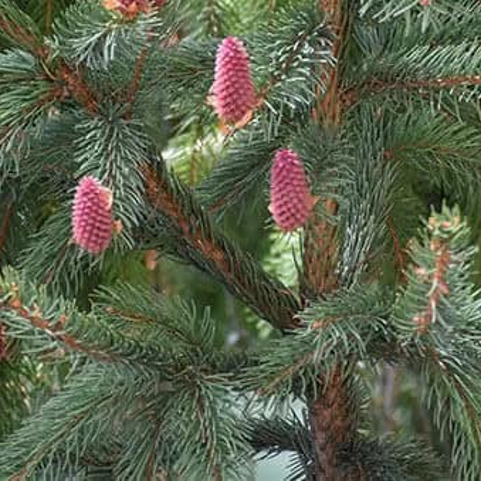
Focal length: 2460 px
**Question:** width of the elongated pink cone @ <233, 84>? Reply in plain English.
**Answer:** I'd say 0.02 metres.

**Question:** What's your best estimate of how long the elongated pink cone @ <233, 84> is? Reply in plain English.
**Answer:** Approximately 0.04 metres.

